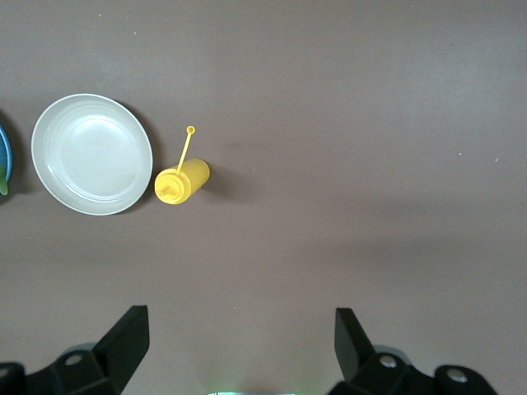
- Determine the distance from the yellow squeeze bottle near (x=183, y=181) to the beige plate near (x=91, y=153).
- The estimated distance from the beige plate near (x=91, y=153) to the yellow squeeze bottle near (x=183, y=181) is 24 centimetres.
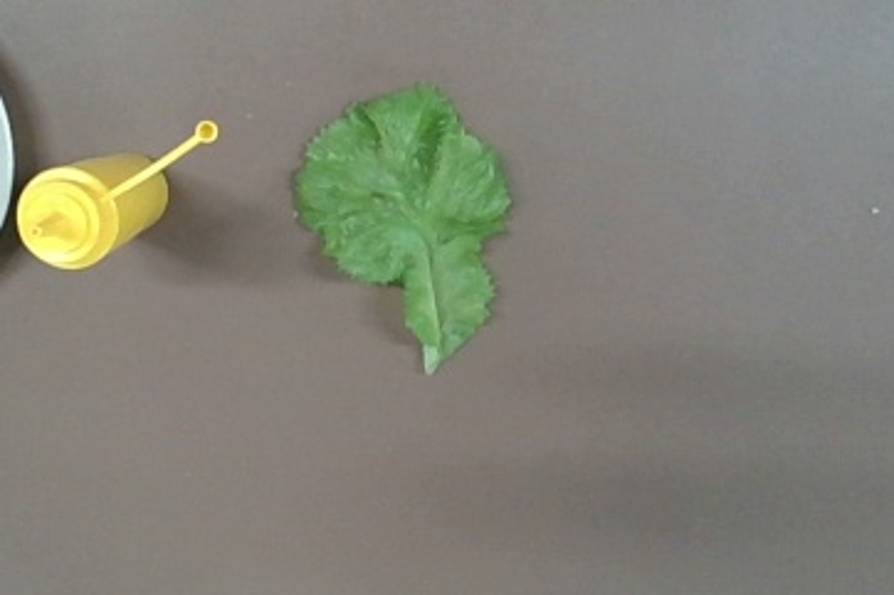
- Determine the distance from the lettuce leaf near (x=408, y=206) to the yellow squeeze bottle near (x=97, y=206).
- The estimated distance from the yellow squeeze bottle near (x=97, y=206) to the lettuce leaf near (x=408, y=206) is 20 centimetres.
